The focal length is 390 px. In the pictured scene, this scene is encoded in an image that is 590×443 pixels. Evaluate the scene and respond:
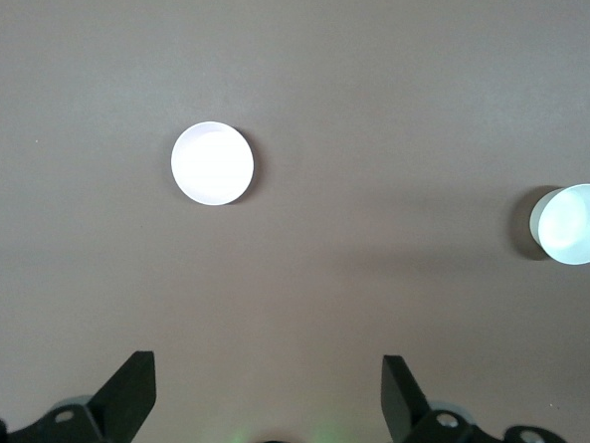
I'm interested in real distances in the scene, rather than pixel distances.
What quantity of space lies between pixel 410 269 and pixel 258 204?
10.40 inches

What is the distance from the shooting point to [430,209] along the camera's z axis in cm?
60.0

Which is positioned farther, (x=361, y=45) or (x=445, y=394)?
(x=445, y=394)

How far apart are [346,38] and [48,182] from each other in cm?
51.3

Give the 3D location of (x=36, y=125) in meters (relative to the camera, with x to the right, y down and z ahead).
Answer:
(-0.402, -0.148, 0.596)

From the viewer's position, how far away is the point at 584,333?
2.057 ft

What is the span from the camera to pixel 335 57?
56.5cm

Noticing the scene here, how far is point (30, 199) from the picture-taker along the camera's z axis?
2.023ft

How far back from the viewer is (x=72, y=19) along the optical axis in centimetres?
56.7

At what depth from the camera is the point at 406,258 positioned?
2.016 ft

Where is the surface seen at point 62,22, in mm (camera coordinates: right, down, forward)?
(-342, -292, 568)

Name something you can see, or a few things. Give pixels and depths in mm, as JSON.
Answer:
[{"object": "pale pink plastic bowl", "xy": [213, 163], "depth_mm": 596}]

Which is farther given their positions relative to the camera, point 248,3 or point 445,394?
point 445,394

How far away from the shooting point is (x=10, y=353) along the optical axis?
667 millimetres

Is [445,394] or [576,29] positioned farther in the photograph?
[445,394]

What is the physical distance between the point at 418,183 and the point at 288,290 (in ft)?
0.872

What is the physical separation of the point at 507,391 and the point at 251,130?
0.611 m

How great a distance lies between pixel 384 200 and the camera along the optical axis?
600mm
